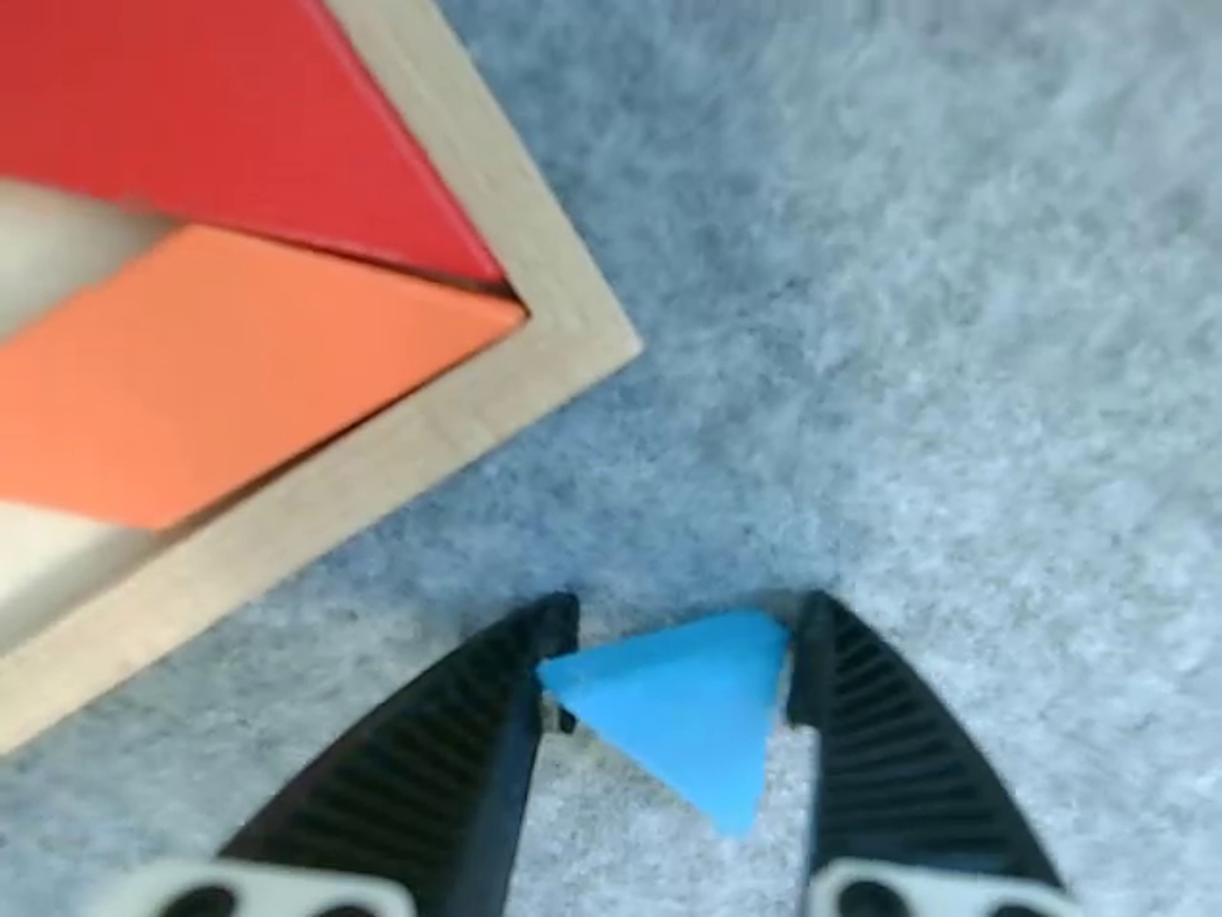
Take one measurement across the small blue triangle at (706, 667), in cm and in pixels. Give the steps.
Physical span ≈ 2.7 cm
Edges: (634, 760), (755, 607)
Span in the image = √((755 − 634)² + (760 − 607)²) = 195 px
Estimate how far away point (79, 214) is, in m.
0.096
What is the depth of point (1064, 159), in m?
0.107
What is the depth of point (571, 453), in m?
0.111
